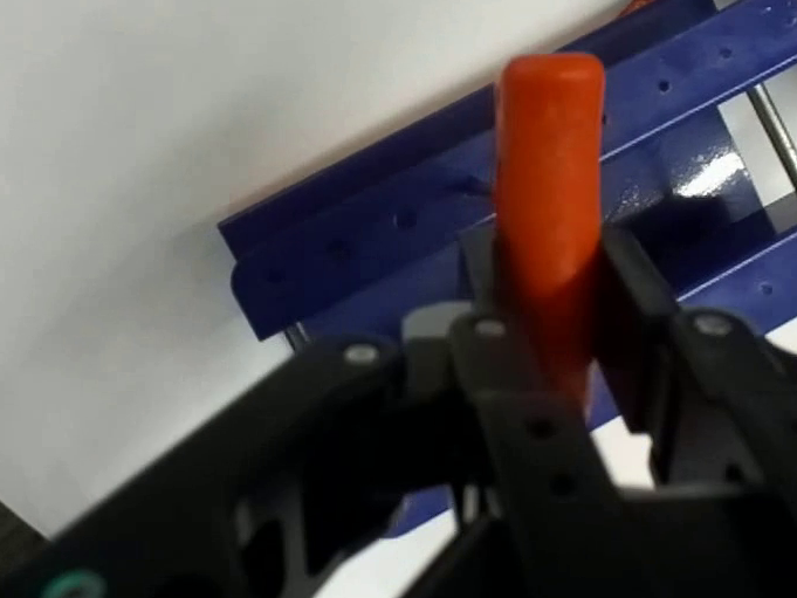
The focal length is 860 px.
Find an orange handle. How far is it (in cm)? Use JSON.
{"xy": [551, 153], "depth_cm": 14.6}
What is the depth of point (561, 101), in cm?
14.3
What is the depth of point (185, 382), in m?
0.313
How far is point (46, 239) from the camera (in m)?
0.310
